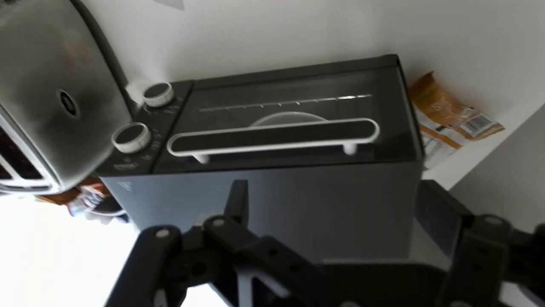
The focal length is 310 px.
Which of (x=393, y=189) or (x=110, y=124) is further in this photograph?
(x=110, y=124)

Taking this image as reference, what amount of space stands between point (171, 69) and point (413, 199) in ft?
1.28

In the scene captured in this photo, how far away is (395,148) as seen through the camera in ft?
0.97

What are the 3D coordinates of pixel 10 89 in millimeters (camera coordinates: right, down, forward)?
(-296, -73, 351)

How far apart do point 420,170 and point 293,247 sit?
0.614ft

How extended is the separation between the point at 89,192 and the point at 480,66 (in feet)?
2.20

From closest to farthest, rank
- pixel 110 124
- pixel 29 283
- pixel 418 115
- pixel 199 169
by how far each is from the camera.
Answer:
1. pixel 199 169
2. pixel 418 115
3. pixel 110 124
4. pixel 29 283

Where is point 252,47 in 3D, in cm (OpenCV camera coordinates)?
(-3.1, -15.3, 44.5)

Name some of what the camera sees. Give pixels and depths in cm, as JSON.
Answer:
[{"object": "packet", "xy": [442, 108], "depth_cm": 42.5}]

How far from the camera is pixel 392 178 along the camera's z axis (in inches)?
11.64

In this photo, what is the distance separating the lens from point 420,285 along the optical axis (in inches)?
3.40

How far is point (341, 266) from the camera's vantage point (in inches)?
3.75

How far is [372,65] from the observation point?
1.352ft

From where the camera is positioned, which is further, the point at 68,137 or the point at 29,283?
the point at 29,283

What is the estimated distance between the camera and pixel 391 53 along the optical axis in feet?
1.38

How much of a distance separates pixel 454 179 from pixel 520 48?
0.24 metres

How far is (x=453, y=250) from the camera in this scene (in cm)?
12.8

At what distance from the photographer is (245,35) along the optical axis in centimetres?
43.5
